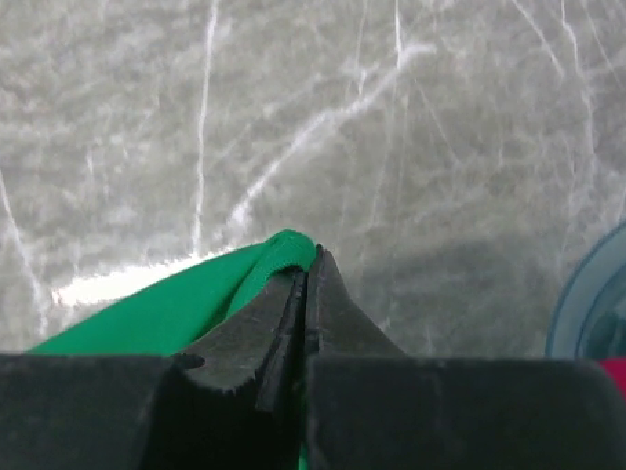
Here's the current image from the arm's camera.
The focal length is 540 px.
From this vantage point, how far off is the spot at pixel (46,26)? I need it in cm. 35.5 centimeters
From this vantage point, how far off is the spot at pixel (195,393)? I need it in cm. 4.3 centimeters
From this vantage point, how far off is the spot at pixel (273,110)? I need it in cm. 32.3 centimeters
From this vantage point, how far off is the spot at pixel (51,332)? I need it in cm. 34.6 centimeters
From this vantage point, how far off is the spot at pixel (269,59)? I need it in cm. 32.4 centimeters
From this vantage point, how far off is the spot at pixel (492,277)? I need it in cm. 29.5 centimeters
